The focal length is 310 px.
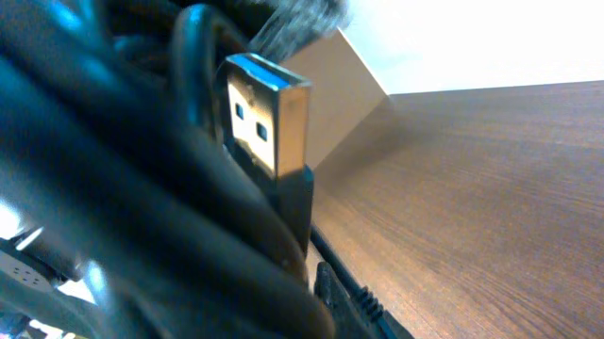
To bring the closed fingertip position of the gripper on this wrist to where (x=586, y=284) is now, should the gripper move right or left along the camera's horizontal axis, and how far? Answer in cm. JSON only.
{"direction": "right", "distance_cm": 30.6}

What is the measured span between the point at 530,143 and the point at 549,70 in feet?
0.541

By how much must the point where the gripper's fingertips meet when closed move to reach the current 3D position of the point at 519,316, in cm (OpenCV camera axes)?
(25.0, 13.4, 24.9)

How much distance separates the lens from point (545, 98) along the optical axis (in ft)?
1.831

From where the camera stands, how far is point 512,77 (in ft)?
2.076

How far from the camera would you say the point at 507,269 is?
39.0 centimetres

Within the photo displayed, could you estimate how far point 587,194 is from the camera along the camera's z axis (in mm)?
389

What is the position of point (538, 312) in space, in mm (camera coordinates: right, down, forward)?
(264, 160, 335)

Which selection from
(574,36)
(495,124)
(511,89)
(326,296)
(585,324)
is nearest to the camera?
(326,296)

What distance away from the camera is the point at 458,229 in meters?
0.486

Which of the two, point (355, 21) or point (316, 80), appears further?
point (316, 80)

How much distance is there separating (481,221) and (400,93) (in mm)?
664

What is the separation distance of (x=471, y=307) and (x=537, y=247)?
0.371ft

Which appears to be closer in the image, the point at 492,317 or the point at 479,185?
the point at 492,317

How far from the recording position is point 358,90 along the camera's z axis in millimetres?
1086

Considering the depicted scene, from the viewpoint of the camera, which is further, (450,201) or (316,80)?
(316,80)

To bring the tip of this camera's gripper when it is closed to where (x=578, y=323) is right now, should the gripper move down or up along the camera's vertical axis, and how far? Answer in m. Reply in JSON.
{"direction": "down", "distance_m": 0.122}

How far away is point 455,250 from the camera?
462 millimetres

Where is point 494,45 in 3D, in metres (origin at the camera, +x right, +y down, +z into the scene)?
(0.393, -0.247, 0.611)

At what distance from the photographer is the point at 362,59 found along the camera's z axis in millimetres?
1066

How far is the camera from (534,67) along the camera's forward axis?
1.892 ft

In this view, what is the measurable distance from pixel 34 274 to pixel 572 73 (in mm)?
850

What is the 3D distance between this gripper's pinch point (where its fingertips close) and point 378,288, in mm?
468

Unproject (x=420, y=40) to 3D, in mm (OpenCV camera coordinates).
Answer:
(305, -322, 770)

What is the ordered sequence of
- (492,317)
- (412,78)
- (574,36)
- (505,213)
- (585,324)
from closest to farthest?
(585,324), (492,317), (505,213), (574,36), (412,78)

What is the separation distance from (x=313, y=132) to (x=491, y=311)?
2.548 ft

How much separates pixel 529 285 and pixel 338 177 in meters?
0.584
